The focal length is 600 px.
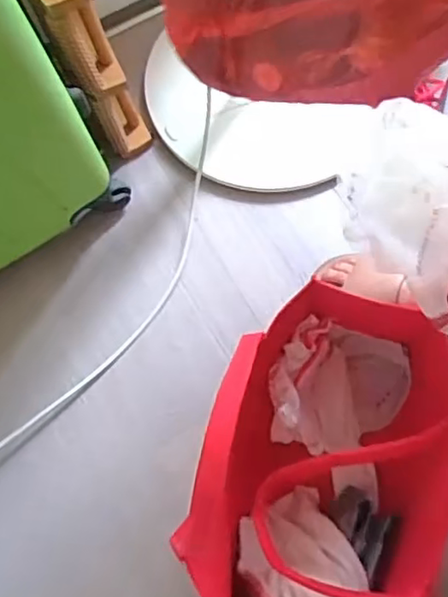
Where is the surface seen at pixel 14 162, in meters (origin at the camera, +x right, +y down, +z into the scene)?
(-0.214, -0.140, 0.630)

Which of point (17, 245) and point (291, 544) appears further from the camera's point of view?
point (17, 245)

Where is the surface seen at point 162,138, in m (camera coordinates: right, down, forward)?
(-0.091, -0.239, 0.888)

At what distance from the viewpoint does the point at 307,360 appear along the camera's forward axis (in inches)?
26.31

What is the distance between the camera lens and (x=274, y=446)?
0.76m

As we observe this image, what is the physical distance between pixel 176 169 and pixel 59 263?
21.8 centimetres

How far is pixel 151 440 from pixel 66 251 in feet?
0.87

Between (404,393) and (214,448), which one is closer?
(214,448)

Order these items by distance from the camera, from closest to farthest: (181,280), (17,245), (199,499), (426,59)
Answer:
1. (426,59)
2. (199,499)
3. (17,245)
4. (181,280)

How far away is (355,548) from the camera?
0.65 meters

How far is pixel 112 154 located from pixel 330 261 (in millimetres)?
348

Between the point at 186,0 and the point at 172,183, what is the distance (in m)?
0.64

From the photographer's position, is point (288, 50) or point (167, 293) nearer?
point (288, 50)

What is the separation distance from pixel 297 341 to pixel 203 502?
0.22 metres

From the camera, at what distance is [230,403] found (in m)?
0.53

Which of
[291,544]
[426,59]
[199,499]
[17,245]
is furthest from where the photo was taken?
[17,245]

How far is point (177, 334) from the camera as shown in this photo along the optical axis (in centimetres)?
79.3

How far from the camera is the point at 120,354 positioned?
0.79 meters

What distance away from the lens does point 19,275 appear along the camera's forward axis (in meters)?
0.79

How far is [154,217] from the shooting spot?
836mm

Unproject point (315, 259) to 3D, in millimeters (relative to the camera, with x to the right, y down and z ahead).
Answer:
(126, -54, 818)

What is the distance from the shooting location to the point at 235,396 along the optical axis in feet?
1.75

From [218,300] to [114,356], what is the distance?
14.8 centimetres
